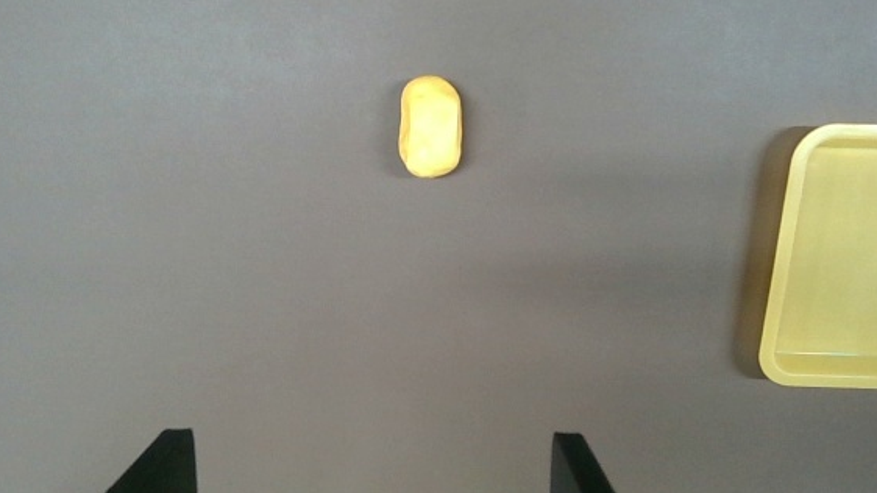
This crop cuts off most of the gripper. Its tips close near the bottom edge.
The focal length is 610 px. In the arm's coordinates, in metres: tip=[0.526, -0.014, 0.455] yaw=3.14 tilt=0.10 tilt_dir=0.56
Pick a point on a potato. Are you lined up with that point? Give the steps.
Potato: pixel (429, 125)
Where the gripper would land: (438, 242)
Gap right in the image ~ -0.003 m
Gap up in the image ~ 0.114 m
Image right, in the arm's axes = (cos(yaw), sin(yaw)) = (cos(3.14), sin(3.14)) = (-1.000, 0.002)
Image up, in the arm's axes = (-sin(yaw), cos(yaw)) = (-0.002, -1.000)
Move = gap right * image right + gap up * image up = -0.003 * (-1.000, 0.002) + 0.114 * (-0.002, -1.000) = (0.003, -0.114) m
New position = tip + move = (0.526, -0.014) + (0.003, -0.114) = (0.529, -0.128) m
Length of the move = sqrt(0.003**2 + (-0.114)**2) = 0.114 m
Lined up (within 0.02 m)? 0.114 >= 0.02, so no
